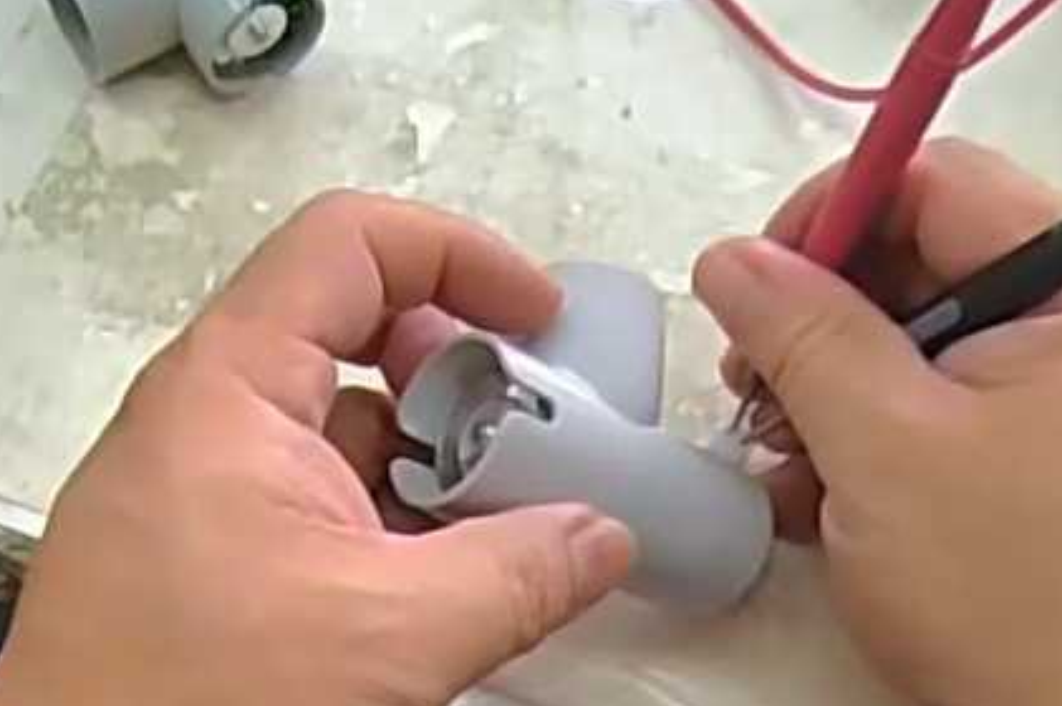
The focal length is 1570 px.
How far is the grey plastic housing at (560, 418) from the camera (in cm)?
31.2
